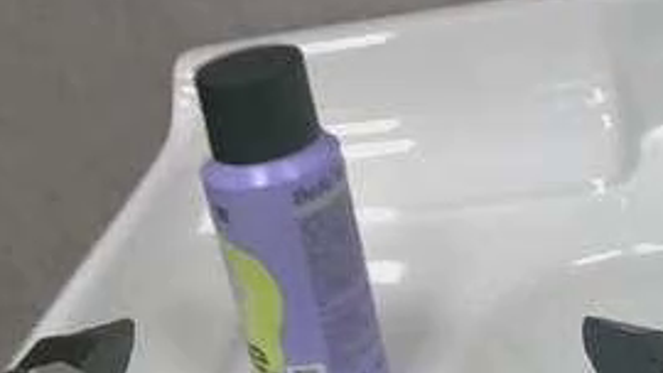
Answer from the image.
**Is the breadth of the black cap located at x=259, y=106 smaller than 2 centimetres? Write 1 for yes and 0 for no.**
0

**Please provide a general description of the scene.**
A purple container with a dark cap and a yellow-green patch on its label stands tilted in front of a glossy white surface resembling a basin or tray. A plain grey-brown area lies behind it. Dark gripper tips are visible at the lower left and lower right of the view.

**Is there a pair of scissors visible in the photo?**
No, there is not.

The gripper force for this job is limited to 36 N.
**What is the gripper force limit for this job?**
The limit is 36 N.

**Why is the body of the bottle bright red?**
It is not red; it is purple.

